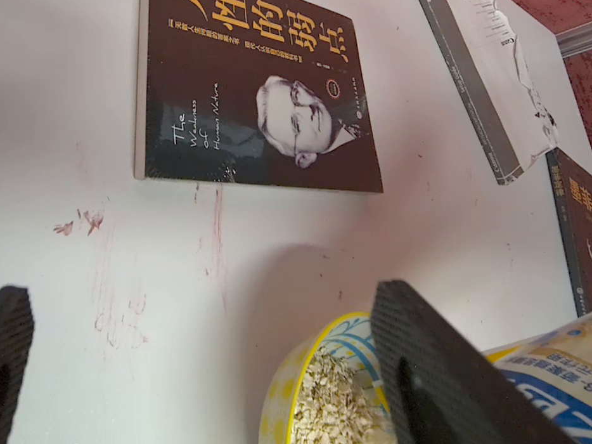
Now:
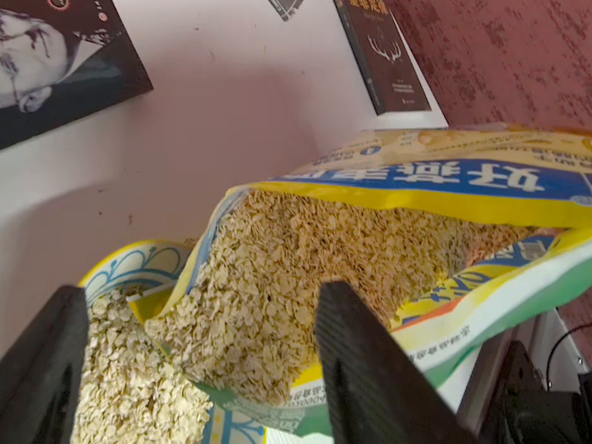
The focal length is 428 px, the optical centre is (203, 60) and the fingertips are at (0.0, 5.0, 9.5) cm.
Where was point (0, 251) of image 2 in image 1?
[259, 264]
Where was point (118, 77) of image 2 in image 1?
[360, 170]
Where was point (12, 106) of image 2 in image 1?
[291, 157]
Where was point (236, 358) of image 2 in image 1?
out of view
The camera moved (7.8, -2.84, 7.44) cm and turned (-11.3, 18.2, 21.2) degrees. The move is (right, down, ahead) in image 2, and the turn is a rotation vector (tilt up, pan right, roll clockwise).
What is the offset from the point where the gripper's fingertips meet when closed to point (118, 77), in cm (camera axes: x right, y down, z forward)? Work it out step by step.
In image 1: (360, 170)
Lens distortion: small
Without the rotation = (360, 170) rotated by (11.3, -18.2, -21.2) degrees = (230, 46)
Disparity in x = 230 - 118 = 112 px
Pixels from centre = 230 - 203 = 27 px
Depth = (focal length * move right - pixels from centre * move ahead) / disparity = (428 * 7.8 - 27 * 7.44) / 112 = (3338.4 - 200.88) / 112 = 3137.52 / 112 = 28.0 cm
Right of the camera = (x - centre x) * depth / focal length = (118 - 203) * 28.0 / 428 = -5.6 cm
Down from the camera = (y - centre y) * depth / focal length = (77 - 60) * 28.0 / 428 = 1.1 cm
From the fingertips = (right, down, depth) - fingertips = (-5.6, 1.1, 28.0) - (0.0, 5.0, 9.5) = (-5.6, -3.9, 18.5) cm
Is that point where the fingertips would close? no
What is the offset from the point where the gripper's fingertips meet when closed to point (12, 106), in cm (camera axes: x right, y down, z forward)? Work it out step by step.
In image 1: (291, 157)
Lens distortion: small
Without the rotation = (291, 157) rotated by (11.3, -18.2, -21.2) degrees = (168, 59)
Disparity in x = 168 - 12 = 156 px
Pixels from centre = 168 - 203 = -35 px
Depth = (focal length * move right - pixels from centre * move ahead) / disparity = (428 * 7.8 - (-35) * 7.44) / 156 = (3338.4 - (-260.4)) / 156 = 3598.8 / 156 = 23.1 cm
Right of the camera: about -10.3 cm
Down from the camera: about 2.3 cm
From the fingertips = (right, down, depth) - fingertips = (-10.3, 2.3, 23.1) - (0.0, 5.0, 9.5) = (-10.3, -2.7, 13.6) cm
Is that point where the fingertips would close? no
